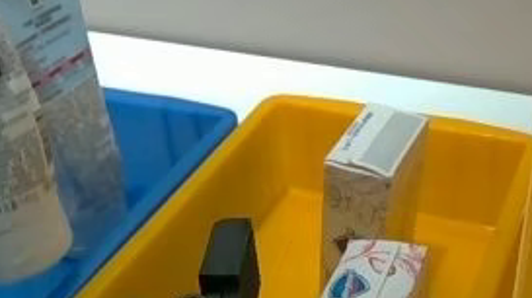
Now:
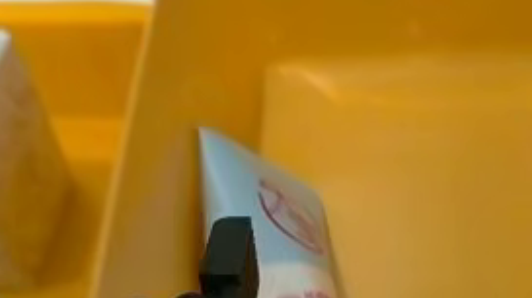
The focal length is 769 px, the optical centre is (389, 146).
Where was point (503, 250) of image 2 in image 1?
out of view
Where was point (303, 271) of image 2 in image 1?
out of view
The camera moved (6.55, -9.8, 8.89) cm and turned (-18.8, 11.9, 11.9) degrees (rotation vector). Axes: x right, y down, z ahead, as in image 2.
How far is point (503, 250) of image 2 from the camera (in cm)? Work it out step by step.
Same point in image 1: out of view, so can't triangulate
Depth by eye ≈ 34.8 cm
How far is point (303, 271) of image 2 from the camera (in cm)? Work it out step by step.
Same point in image 1: out of view, so can't triangulate
Depth by eye ≈ 28.6 cm
